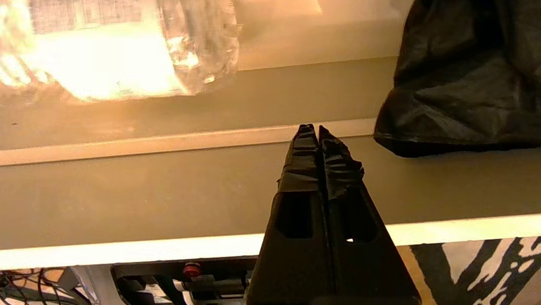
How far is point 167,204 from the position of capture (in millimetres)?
166

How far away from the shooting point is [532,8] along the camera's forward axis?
0.116m

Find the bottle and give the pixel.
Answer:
[114, 35]

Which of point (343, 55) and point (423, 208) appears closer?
point (423, 208)

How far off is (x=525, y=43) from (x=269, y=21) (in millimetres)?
140

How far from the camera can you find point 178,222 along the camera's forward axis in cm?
15.7

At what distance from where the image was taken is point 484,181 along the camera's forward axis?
159mm

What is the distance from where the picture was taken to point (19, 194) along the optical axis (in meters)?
0.187

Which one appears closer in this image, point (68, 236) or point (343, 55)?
point (68, 236)

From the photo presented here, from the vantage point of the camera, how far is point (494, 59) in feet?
0.457

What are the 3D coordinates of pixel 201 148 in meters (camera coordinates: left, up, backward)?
(0.041, 0.002, -0.194)

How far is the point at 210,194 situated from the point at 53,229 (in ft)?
0.257

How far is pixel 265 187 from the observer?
16.6cm

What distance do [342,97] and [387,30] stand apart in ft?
0.191

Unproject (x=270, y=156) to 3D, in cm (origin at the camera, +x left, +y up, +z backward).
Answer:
(0.0, -0.2, -18.4)

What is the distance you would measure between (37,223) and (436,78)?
212 mm

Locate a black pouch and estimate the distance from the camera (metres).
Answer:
(489, 75), 0.143 metres

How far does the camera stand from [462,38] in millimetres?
145
